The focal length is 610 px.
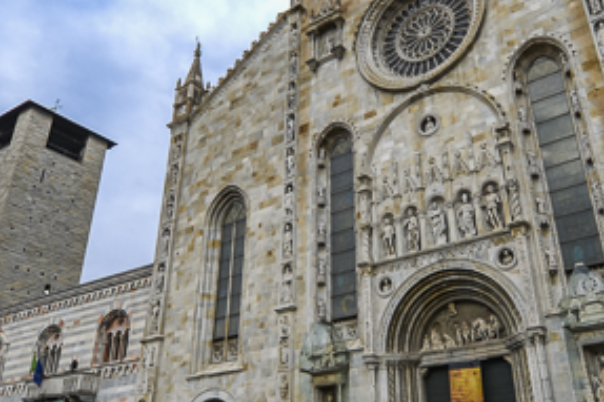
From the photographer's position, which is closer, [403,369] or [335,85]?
[403,369]

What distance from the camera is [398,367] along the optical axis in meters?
17.6

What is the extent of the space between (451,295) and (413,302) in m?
1.14

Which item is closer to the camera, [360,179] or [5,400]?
[360,179]

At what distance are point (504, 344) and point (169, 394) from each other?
12.6 metres

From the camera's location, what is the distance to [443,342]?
17.6m

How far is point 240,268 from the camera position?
23763 millimetres

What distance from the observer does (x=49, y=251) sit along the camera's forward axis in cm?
4083

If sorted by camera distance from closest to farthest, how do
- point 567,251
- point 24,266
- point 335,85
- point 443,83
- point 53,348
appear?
point 567,251 < point 443,83 < point 335,85 < point 53,348 < point 24,266

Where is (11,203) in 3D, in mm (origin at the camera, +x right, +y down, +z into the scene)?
(-17488, 37, 40061)

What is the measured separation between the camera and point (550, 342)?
48.7 feet

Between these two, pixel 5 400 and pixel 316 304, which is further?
pixel 5 400

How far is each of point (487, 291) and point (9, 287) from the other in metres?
30.4

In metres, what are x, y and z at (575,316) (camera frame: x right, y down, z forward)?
(6.59, 2.76, 13.96)

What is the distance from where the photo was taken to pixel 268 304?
847 inches

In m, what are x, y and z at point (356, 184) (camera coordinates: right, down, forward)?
(1.93, -0.58, 20.21)

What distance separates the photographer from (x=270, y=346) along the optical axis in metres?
20.8

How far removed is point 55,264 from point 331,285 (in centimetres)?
2631

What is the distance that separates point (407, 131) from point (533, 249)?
6.12m

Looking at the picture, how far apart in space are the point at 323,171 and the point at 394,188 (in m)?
3.53

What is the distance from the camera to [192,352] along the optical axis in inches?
907

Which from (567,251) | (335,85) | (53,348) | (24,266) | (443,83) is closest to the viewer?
(567,251)

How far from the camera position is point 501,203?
1680 centimetres
